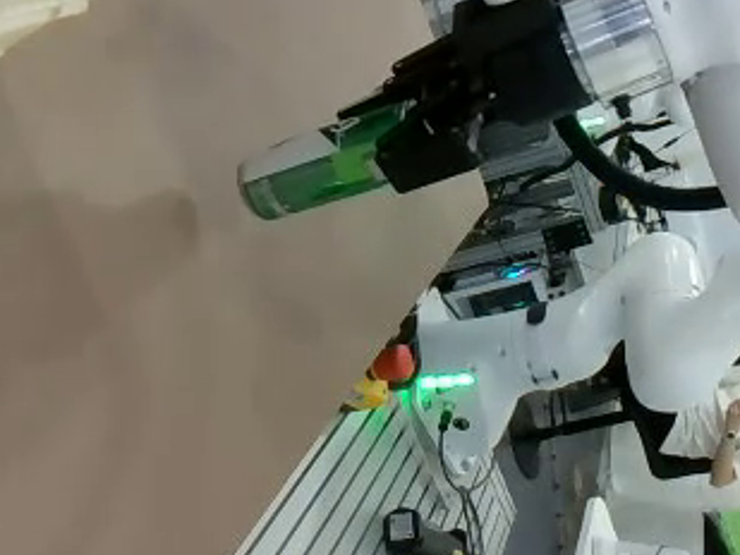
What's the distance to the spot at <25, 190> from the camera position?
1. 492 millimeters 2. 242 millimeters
1.
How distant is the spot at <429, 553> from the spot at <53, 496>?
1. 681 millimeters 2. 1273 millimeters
1.
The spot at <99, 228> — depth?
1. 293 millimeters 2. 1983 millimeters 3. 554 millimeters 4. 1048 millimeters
3.
